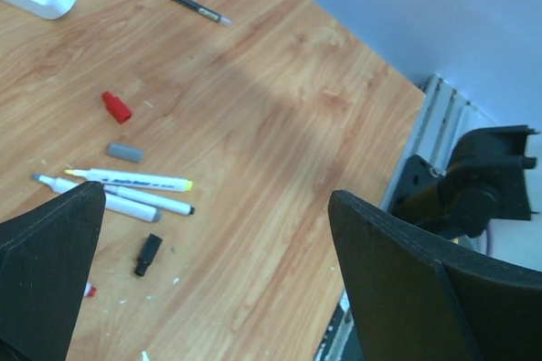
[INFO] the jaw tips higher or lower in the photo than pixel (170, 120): Lower.
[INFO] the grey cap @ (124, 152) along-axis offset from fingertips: 145 mm.
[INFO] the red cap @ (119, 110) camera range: 377 mm.
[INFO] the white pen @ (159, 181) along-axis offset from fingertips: 124 mm.
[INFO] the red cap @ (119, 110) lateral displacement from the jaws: 96 mm left.
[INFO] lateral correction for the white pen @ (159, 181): Left.
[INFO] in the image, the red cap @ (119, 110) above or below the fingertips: Above.
